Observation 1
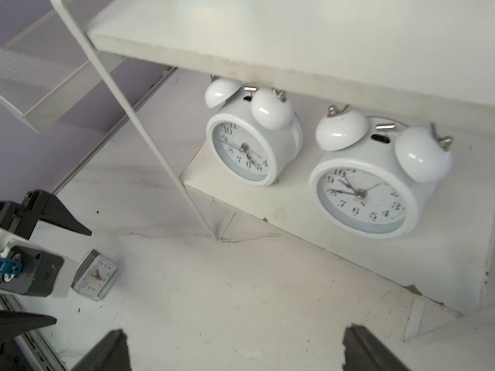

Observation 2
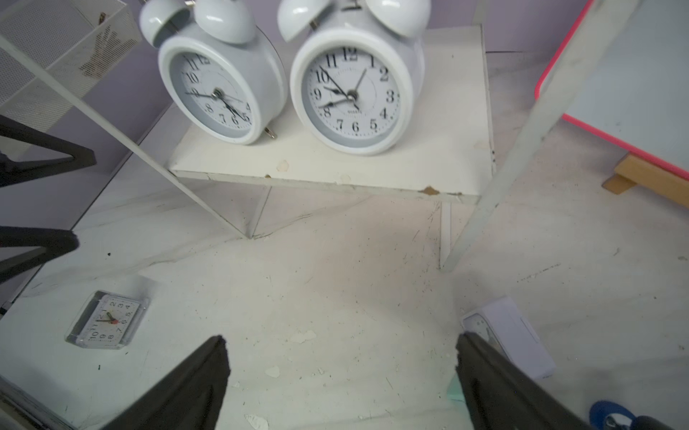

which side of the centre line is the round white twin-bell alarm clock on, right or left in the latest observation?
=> left
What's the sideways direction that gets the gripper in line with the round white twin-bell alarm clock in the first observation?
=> right
